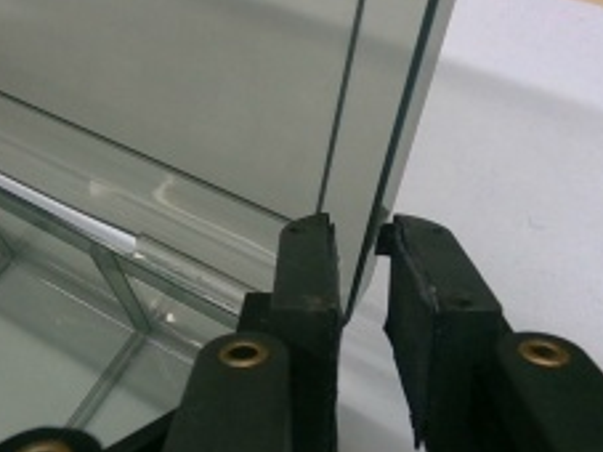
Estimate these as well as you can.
The camera depth at the surface at (349, 392) is 14.5 cm.
The distance from the surface at (511, 67) to the surface at (25, 304) is 17.8 cm.
The surface at (25, 304) sits 15.8 cm from the camera.
In this image, the depth of the surface at (442, 394) is roughly 7.7 cm.
